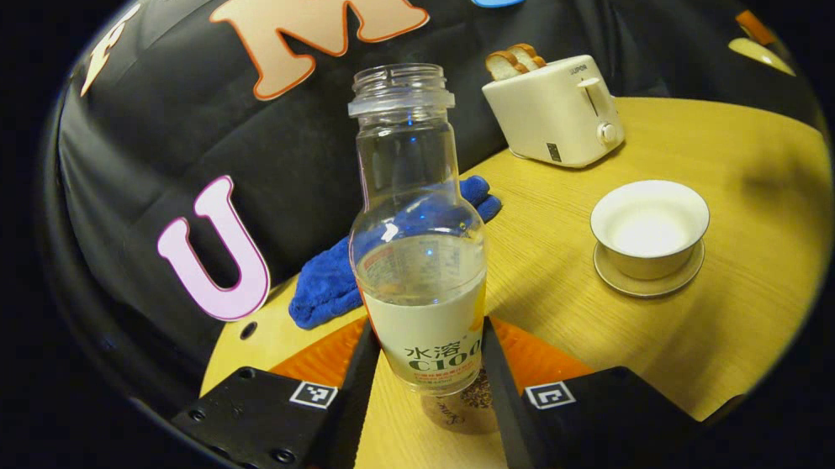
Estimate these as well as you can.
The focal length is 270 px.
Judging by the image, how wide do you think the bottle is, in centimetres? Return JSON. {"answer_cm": 5.0}
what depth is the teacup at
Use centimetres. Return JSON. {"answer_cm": 16.1}
